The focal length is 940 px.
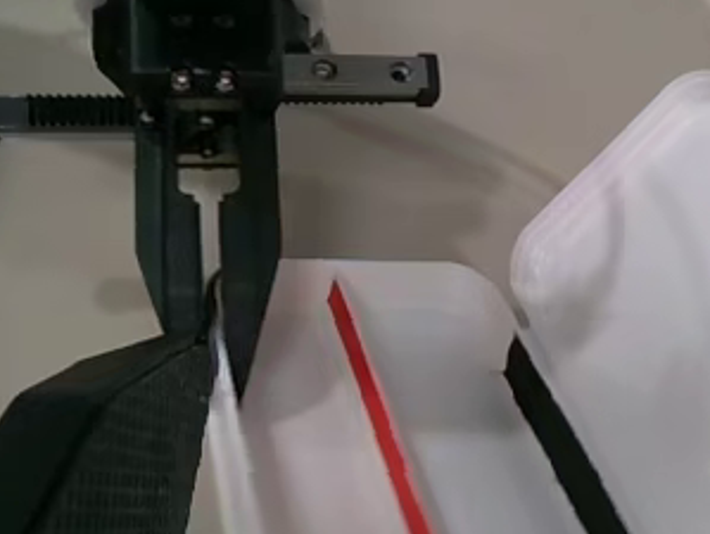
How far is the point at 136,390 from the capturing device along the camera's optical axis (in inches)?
3.18

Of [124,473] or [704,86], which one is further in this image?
[704,86]

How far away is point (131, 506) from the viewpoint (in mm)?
78

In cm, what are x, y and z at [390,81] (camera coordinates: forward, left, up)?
(24.0, -0.9, 4.7)

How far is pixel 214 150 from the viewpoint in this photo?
0.247 meters

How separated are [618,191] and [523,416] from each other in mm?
72

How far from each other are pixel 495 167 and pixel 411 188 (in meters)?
0.035

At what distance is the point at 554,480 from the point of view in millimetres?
247

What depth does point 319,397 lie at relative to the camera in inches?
10.40

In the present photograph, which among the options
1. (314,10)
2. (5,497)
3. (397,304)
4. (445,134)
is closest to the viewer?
(5,497)

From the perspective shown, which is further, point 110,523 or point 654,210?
point 654,210

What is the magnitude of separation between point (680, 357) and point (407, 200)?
4.92 inches

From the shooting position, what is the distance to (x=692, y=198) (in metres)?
0.248

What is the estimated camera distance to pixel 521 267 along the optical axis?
0.293 metres

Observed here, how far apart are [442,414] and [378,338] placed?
0.031 m

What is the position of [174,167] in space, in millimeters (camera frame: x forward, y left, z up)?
(243, 45, 25)

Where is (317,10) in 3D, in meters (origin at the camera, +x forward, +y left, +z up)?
(0.225, 0.009, 0.061)

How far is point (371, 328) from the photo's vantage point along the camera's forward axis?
27.7 centimetres

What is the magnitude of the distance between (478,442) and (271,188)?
8.8cm

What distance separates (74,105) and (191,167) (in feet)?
0.108

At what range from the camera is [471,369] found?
27.3cm

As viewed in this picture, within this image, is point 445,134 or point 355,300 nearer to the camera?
point 355,300

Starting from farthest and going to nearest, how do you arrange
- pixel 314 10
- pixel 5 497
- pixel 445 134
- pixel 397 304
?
pixel 445 134 > pixel 397 304 > pixel 314 10 > pixel 5 497
